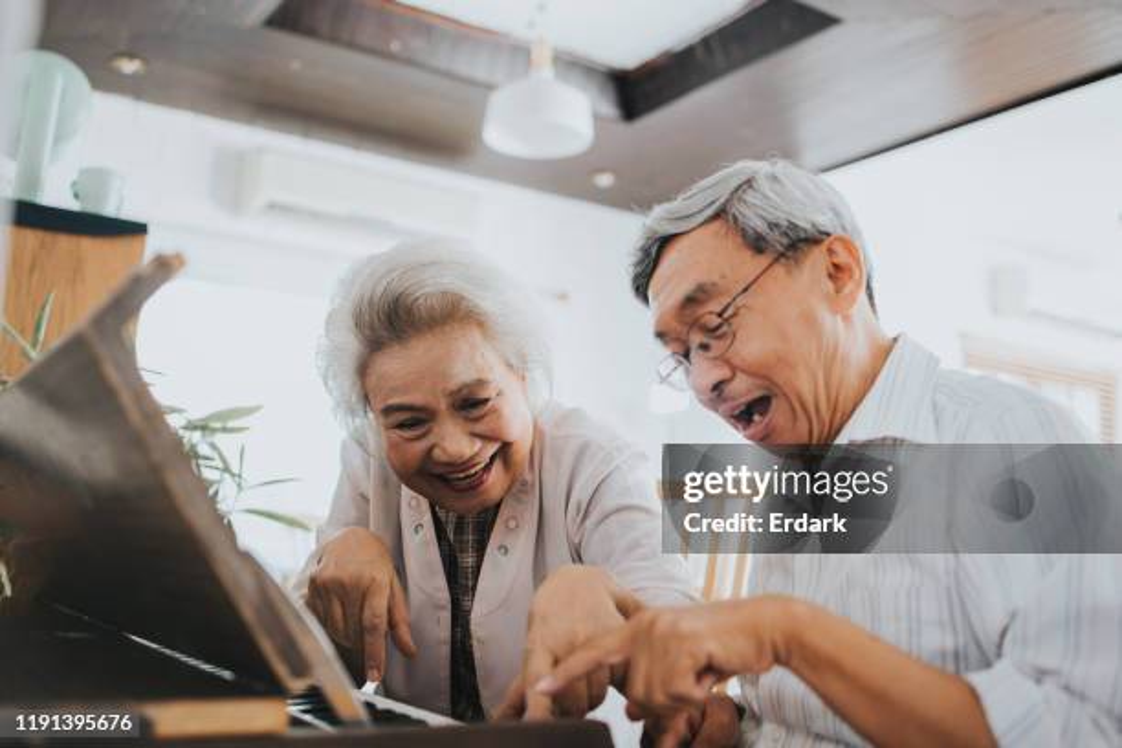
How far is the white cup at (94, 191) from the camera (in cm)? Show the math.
Edges: (71, 191), (123, 191)
Real size: about 9.8 cm
Size in pixels = 123 - 71 = 52 px
Focal length: about 970 px
Depth = focal length * real size / size in pixels = 970 * 9.8 / 52 = 182.8 cm
